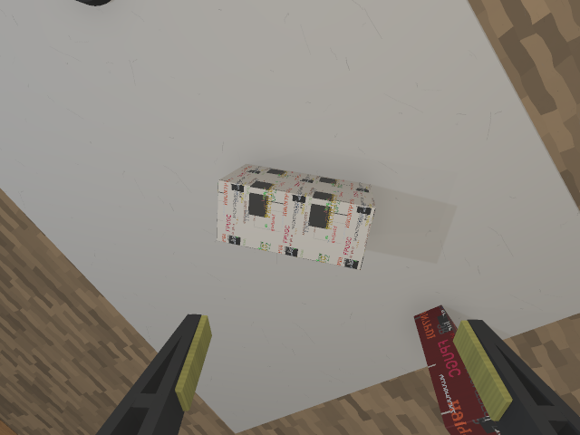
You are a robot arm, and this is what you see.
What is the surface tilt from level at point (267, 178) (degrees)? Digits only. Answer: 90
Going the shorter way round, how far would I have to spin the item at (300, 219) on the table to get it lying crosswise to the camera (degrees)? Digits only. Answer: 7
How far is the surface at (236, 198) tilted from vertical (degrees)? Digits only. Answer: 90
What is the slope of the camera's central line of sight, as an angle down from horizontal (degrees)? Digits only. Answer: 66
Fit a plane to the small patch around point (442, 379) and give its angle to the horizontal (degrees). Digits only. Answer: 90
